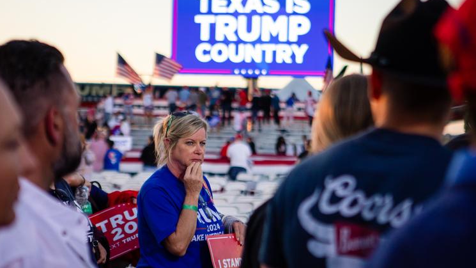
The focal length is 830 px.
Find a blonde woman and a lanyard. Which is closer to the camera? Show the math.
Blonde woman: at (341, 112), depth ≈ 228.2 cm
Lanyard: at (205, 203), depth ≈ 326.7 cm
Depths: 228.2 < 326.7
Closer to the camera: blonde woman
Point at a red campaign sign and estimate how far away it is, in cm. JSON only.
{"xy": [225, 267], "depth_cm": 310.4}
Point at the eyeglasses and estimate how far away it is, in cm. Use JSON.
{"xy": [177, 116], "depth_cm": 341.1}
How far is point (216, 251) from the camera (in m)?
3.120
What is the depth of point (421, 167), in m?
1.943
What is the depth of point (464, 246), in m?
1.631
